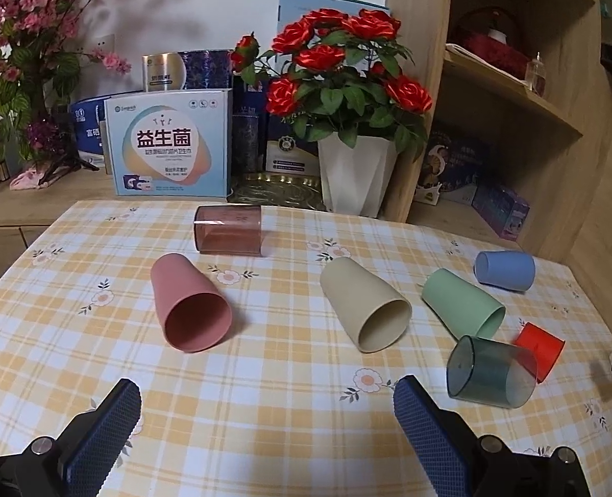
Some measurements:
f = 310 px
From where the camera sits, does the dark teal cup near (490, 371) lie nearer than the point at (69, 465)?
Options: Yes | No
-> No
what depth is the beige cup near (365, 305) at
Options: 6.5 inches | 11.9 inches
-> 11.9 inches
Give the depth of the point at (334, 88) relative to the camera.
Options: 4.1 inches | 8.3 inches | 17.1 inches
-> 17.1 inches
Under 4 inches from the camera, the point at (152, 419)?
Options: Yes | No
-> No
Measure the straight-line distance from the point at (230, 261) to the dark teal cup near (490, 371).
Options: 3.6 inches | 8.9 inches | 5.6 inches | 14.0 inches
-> 14.0 inches
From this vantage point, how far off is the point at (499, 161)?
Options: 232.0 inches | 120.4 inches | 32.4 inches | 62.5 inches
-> 32.4 inches
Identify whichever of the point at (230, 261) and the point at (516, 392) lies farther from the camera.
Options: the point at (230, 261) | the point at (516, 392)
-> the point at (230, 261)
